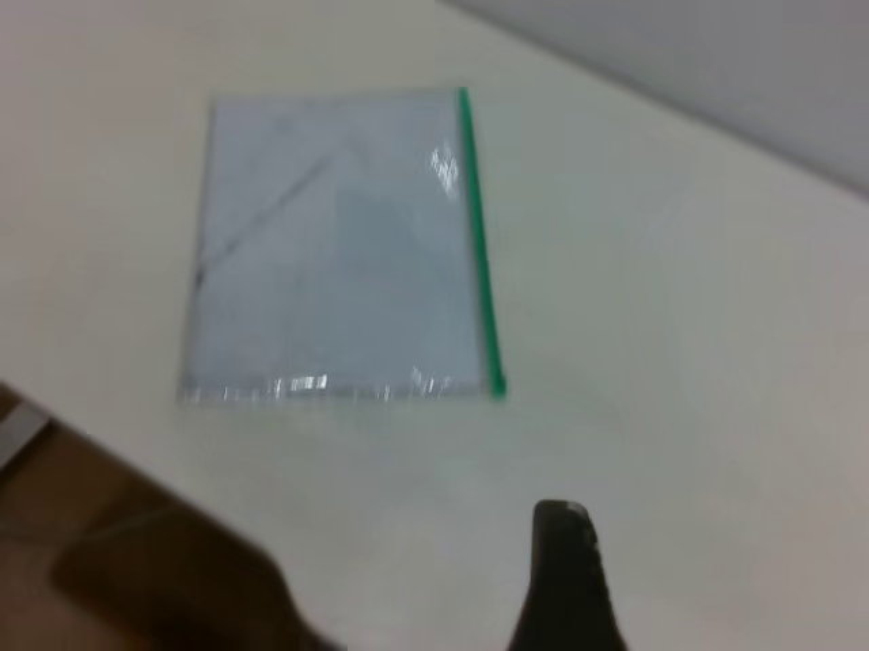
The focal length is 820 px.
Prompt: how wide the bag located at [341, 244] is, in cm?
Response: 23.4

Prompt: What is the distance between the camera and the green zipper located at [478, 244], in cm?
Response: 69.1

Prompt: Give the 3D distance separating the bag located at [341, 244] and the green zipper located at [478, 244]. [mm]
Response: 114

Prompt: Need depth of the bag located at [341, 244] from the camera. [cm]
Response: 67.5

